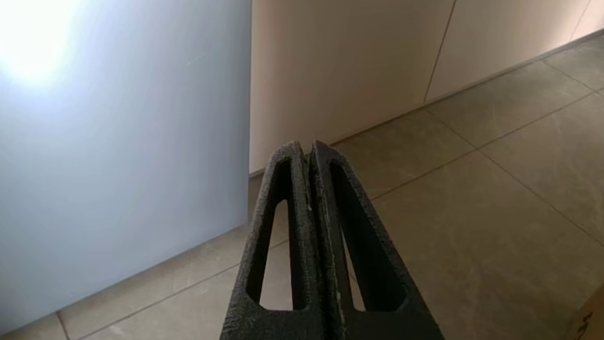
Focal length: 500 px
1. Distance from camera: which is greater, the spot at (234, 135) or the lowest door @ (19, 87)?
the spot at (234, 135)
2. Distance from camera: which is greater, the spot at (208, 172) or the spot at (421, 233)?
the spot at (421, 233)
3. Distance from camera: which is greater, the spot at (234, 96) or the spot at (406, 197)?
the spot at (406, 197)
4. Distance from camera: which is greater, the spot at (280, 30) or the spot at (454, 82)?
the spot at (454, 82)
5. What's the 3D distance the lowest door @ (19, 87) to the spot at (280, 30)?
20.2 in
